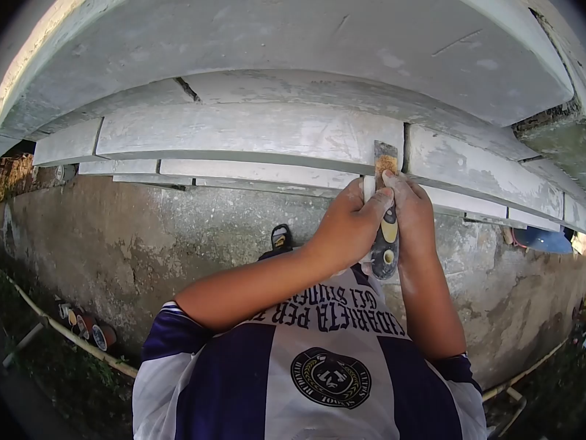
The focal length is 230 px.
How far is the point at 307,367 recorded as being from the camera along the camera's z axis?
17.8cm

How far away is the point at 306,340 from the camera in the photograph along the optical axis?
0.704 feet

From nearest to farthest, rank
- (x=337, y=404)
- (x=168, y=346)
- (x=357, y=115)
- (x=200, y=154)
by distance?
(x=337, y=404) → (x=168, y=346) → (x=357, y=115) → (x=200, y=154)

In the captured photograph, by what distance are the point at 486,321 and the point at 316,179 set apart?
230.0cm

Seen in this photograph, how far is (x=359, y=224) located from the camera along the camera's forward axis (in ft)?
0.726

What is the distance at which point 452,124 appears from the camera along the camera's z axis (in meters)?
0.249

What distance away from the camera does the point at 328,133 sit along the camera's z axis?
304 millimetres

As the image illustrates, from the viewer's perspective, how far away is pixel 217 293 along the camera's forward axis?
0.255m

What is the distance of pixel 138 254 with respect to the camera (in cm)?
151.2

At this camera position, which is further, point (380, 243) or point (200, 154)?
point (200, 154)

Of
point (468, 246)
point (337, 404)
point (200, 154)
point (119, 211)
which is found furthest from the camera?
point (119, 211)

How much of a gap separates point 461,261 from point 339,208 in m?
1.686

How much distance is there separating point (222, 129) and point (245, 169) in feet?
0.905

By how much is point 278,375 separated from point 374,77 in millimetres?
233

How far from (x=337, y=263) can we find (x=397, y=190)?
113 millimetres

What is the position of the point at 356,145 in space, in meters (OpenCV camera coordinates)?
(0.090, -0.107, 0.303)

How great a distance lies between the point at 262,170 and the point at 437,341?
54.6 cm

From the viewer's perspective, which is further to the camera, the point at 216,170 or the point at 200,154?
the point at 216,170

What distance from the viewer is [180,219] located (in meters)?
1.445

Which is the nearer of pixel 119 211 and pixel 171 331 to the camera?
pixel 171 331

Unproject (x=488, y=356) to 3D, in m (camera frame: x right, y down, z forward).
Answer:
(2.189, 1.556, 1.436)

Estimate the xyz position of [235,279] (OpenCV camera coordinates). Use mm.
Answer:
(-69, 71, 256)

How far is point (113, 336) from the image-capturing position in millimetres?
1454
